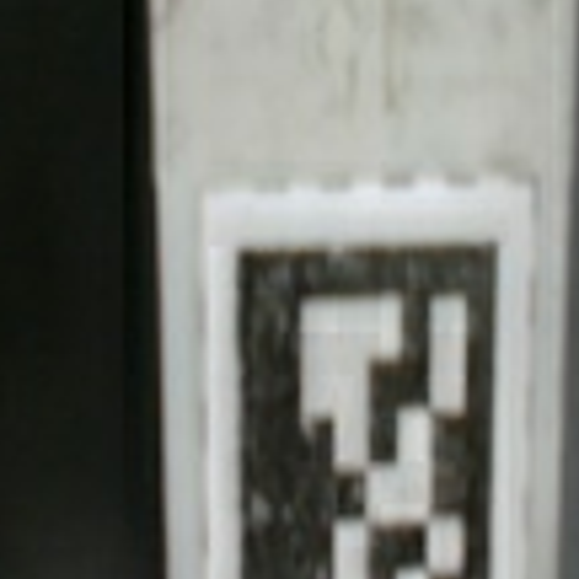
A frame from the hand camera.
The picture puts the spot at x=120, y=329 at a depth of 96 mm.
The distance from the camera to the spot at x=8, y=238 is 94 mm.
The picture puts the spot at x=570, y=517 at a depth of 102 mm.
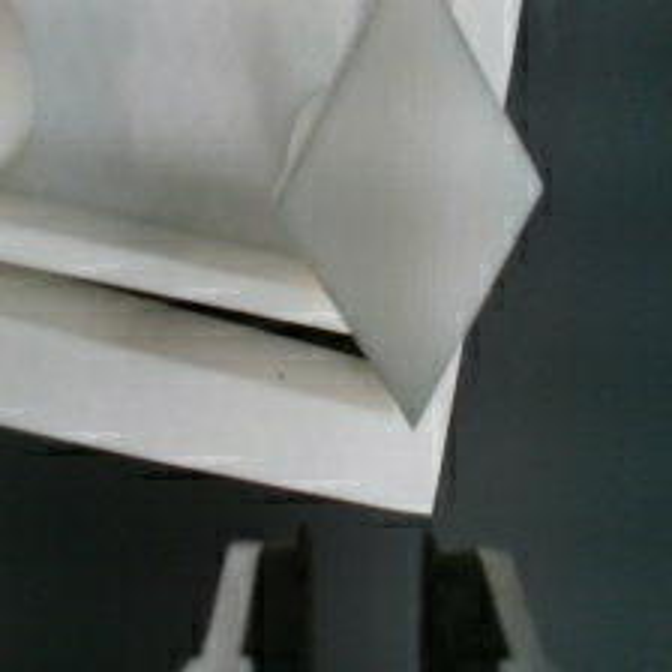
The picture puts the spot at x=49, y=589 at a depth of 187 mm.
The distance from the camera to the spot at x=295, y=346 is 167 mm.
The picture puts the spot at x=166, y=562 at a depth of 191 mm.
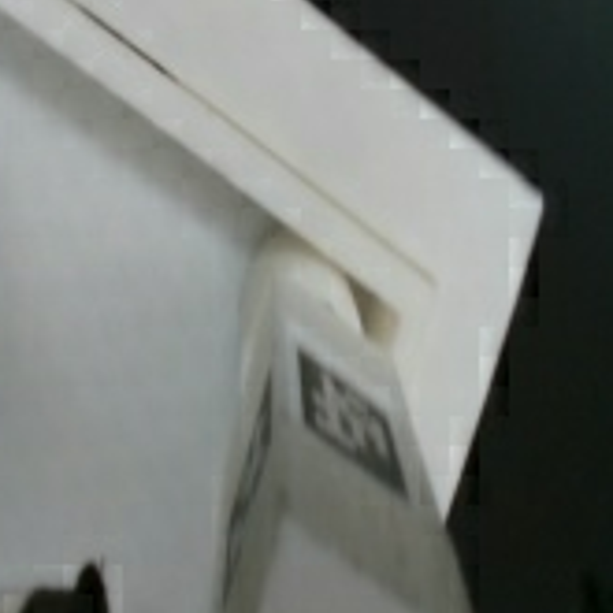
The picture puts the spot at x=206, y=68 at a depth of 137 mm.
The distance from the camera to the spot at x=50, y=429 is 177 mm.
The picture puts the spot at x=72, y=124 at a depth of 162 mm.
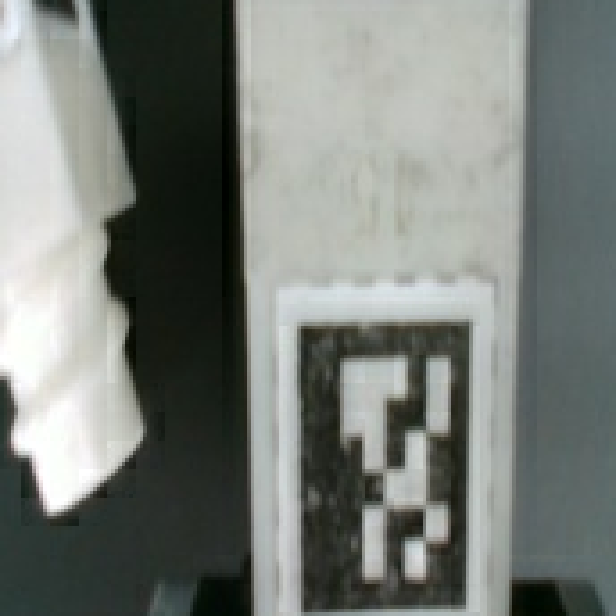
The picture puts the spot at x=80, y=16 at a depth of 118 mm.
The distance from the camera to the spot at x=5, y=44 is 96 mm.
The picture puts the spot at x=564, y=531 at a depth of 137 mm.
